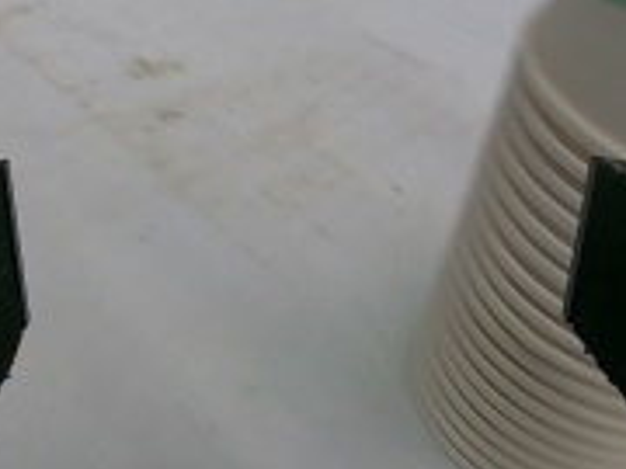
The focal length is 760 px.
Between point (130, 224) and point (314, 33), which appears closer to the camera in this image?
point (130, 224)

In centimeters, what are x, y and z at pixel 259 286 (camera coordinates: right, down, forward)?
(-1.6, 1.5, 21.3)

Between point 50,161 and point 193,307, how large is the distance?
0.077m

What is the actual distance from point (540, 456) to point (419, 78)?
17.2 cm

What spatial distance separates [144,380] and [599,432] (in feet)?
0.339

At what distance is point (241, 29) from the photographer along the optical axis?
0.310 metres

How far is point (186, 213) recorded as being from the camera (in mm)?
229

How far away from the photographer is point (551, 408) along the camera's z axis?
154mm

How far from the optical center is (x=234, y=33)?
0.308 meters

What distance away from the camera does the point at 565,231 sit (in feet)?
0.425

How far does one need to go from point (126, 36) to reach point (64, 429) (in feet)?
0.582

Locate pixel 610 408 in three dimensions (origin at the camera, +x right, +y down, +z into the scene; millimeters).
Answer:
(55, 33, 147)

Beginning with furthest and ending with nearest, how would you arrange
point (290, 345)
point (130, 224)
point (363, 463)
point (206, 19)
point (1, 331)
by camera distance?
point (206, 19) > point (130, 224) > point (290, 345) > point (363, 463) > point (1, 331)

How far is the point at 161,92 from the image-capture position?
27.3 centimetres

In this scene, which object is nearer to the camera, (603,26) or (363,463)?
(603,26)

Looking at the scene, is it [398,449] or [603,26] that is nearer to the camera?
[603,26]

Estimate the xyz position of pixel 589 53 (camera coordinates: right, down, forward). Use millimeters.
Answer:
(41, -27, 118)

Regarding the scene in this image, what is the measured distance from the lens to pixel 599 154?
0.117 meters

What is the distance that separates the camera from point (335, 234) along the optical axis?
23.1 cm

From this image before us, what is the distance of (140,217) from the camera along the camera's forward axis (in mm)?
226

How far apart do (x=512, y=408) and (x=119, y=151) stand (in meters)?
0.150

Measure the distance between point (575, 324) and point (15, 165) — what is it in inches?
7.27

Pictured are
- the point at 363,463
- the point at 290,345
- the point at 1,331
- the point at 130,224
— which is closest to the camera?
the point at 1,331
